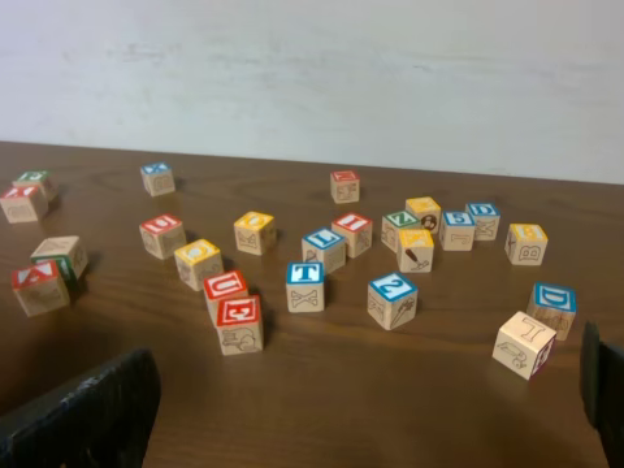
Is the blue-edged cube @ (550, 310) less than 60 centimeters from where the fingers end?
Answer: Yep.
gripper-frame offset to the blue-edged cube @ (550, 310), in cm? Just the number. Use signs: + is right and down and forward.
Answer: (14.0, 11.7, 19.8)
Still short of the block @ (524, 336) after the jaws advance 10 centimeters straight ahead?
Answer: Yep.
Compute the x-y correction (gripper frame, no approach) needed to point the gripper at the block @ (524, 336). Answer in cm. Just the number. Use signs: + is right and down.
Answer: (11.1, 12.0)
